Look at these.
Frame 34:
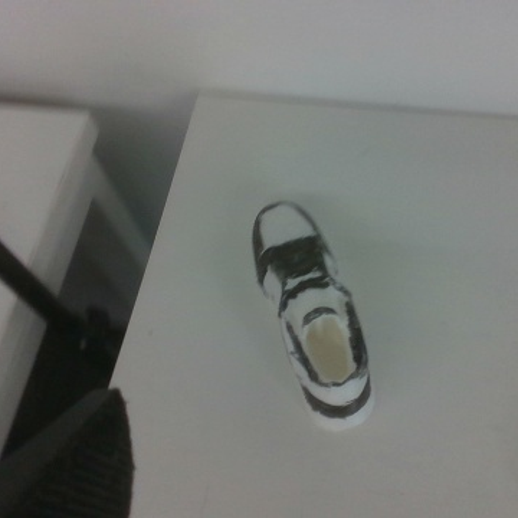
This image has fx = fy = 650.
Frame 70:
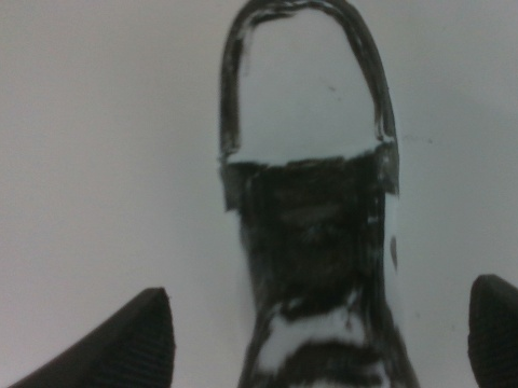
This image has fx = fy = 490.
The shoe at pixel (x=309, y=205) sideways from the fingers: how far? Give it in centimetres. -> left by 0.4
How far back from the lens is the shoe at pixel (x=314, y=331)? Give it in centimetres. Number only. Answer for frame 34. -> 39.6
